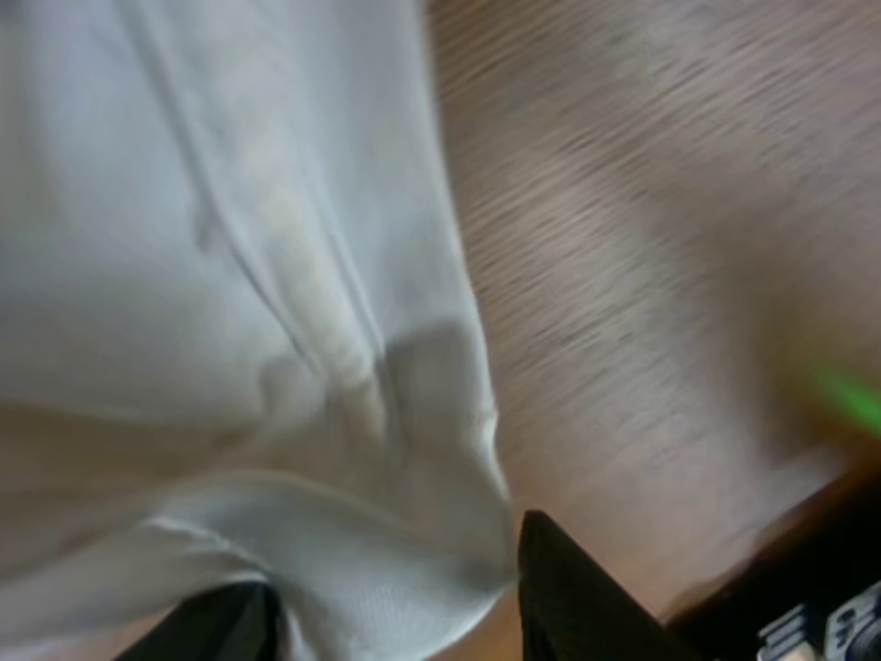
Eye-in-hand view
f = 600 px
Q1. How far is the cloth located at (160, 393) in front of your fingers, counting only the gripper's forward direction, in millimetres?
A1. 28 mm

Q2. Need the left-right offset of the cloth located at (160, 393) wrt the fingertips. Report lengths in millimetres.
A2. 48 mm to the left

Q3. camera image wise should i go up or down to be aiming at the cloth located at (160, 393)
A3. up

